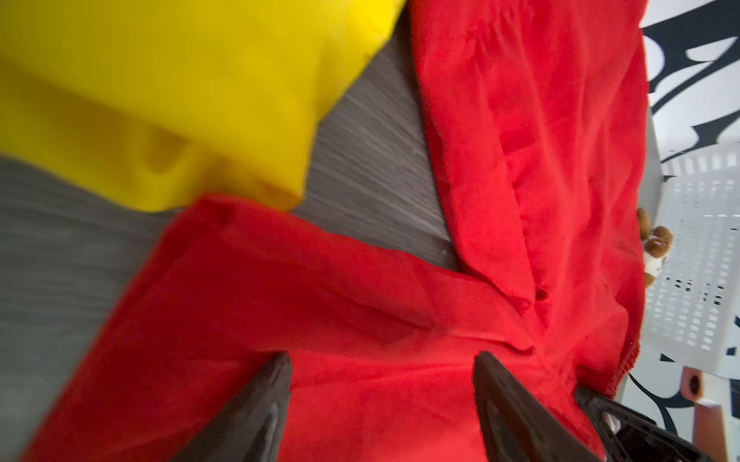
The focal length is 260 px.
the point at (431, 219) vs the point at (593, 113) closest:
point at (431, 219)
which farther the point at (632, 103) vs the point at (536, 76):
point at (632, 103)
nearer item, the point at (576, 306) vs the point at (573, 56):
point at (573, 56)
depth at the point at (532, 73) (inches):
6.1
